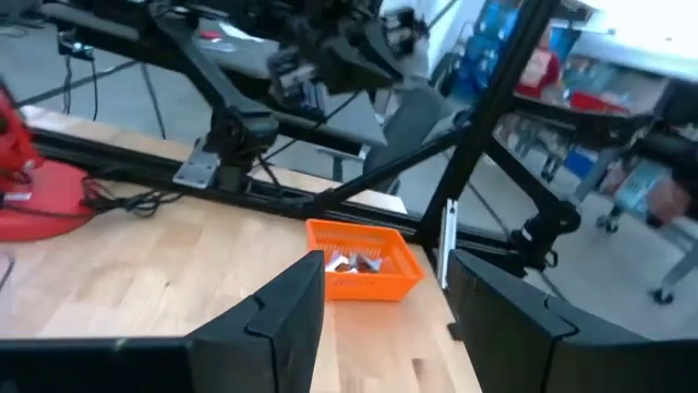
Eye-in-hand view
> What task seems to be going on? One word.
Picking
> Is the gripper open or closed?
The gripper is open.
> Compute the depth of the orange basket at (360, 286) in camera coordinates. No need to be exact. Use a full sentence.
From the viewpoint of this photo, the orange basket at (360, 286) is 462 millimetres away.
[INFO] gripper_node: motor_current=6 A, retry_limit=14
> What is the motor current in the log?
6 A
> Give the depth of point (201, 312) relative to the camera. No need to be exact. Use a full sentence.
The camera is separated from point (201, 312) by 386 millimetres.
> Along the viewing direction, how far away is point (628, 278)? No need to be exact. Use a full sentence.
The estimated depth of point (628, 278) from the camera is 2979 millimetres.
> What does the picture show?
A robot gripper points across a light wooden tabletop towards an orange basket with small items in it, with black metal framing and a cluttered room behind.
> Does point (478, 134) sit beyond the 230 millimetres mark from the camera? Reply YES or NO.
YES
